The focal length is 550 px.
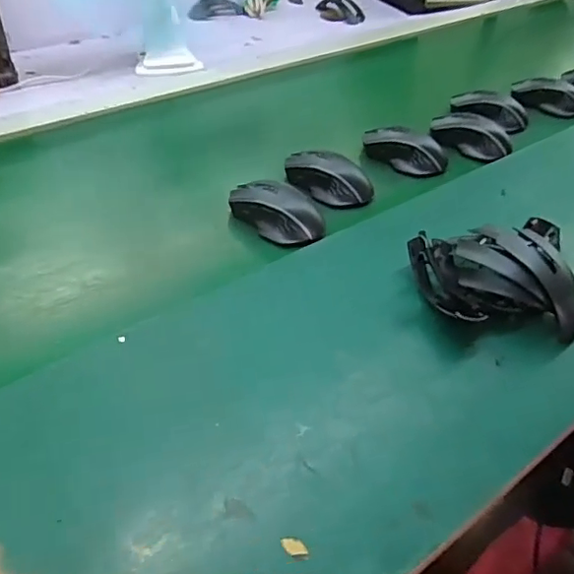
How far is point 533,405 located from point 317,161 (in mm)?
375

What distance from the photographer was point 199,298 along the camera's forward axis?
564 mm

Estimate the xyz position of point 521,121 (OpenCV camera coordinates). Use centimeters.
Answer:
(36.4, -25.7, 85.5)

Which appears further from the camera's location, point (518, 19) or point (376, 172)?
point (518, 19)

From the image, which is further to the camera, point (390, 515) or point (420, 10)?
point (420, 10)

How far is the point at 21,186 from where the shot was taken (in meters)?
0.86

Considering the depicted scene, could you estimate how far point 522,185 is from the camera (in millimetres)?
738

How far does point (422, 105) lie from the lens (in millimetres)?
1440

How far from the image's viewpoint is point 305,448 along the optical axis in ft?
1.44

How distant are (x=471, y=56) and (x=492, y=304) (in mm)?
1160

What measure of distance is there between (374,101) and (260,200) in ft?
2.64

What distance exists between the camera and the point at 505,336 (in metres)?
0.53

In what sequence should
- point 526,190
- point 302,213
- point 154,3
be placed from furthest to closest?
point 154,3 > point 526,190 > point 302,213

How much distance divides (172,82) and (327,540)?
73.2 cm

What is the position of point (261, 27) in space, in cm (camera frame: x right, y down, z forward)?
(-5.2, -52.3, 109.3)

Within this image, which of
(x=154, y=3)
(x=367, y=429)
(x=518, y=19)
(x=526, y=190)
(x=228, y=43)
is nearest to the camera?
(x=367, y=429)

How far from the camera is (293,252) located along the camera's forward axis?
2.023 feet

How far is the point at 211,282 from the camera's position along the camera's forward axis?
1.935 ft

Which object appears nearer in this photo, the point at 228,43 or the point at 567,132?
the point at 567,132

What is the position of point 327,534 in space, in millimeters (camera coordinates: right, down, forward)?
(28, 175, 391)

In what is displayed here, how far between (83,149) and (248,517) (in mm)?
722

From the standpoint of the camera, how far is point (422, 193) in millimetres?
734

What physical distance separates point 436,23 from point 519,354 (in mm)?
1028
